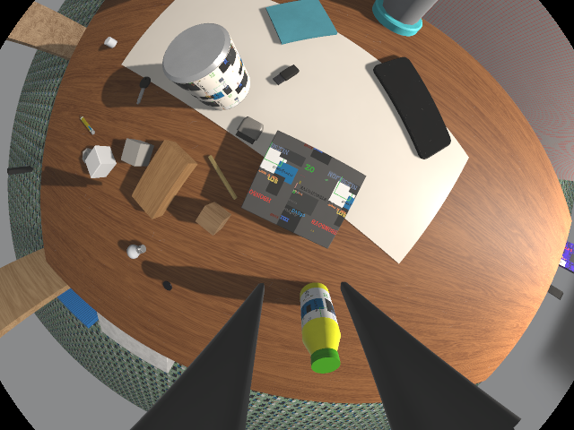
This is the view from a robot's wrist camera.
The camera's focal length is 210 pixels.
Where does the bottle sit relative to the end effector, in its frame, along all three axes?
Right by 0.028 m; down by 0.103 m; forward by 0.072 m.
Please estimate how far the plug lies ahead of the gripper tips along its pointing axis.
0.166 m.
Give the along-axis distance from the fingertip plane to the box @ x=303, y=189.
0.139 m.
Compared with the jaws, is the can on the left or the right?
Left.
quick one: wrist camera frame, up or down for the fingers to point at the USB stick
Up.
